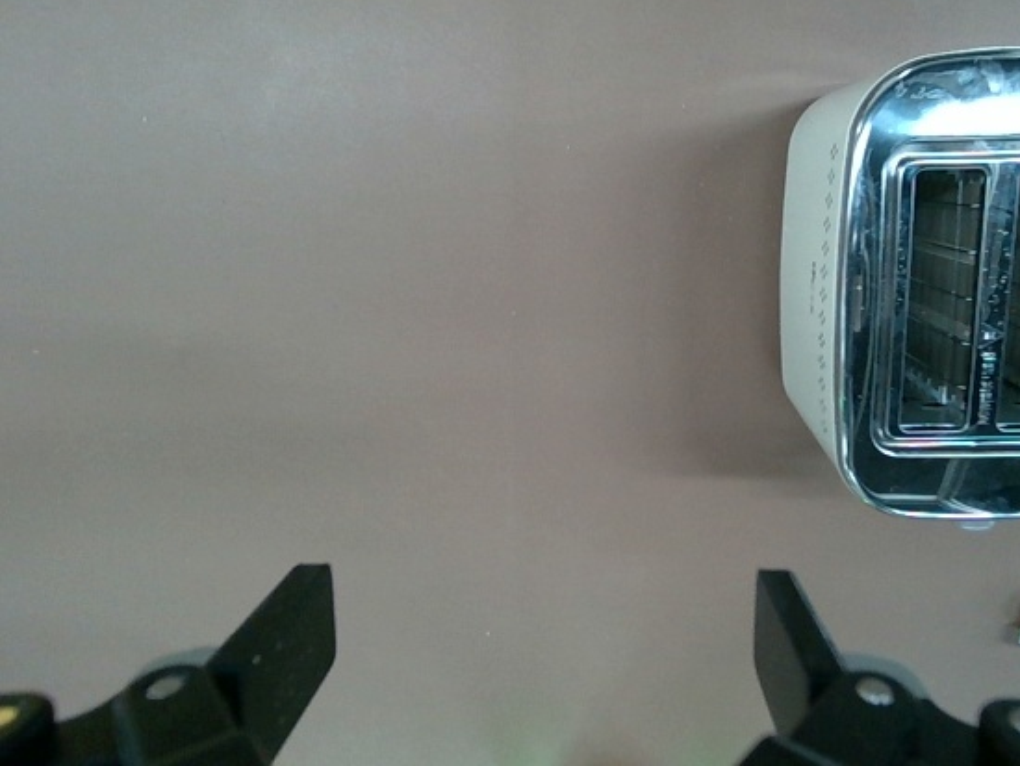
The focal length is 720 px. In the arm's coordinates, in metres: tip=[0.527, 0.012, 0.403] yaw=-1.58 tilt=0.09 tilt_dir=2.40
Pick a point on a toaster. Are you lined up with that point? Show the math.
Toaster: at (961, 264)
Going straight down, the gripper lands at: (610, 304)
Error right in the image ≈ 0.200 m
Error up in the image ≈ 0.047 m
Image right, in the arm's axes = (cos(yaw), sin(yaw)) = (cos(-1.58), sin(-1.58)) = (-0.009, -1.000)
Image up, in the arm's axes = (-sin(yaw), cos(yaw)) = (1.000, -0.009)
Move = error right × image right + error up × image up = 0.200 × (-0.009, -1.000) + 0.047 × (1.000, -0.009) = (0.045, -0.200) m
New position = tip + move = (0.527, 0.012) + (0.045, -0.200) = (0.572, -0.188) m
Length of the move = √(0.045² + (-0.200)²) = 0.205 m
Lined up (within 0.02 m)? 0.205 ≥ 0.02, so no
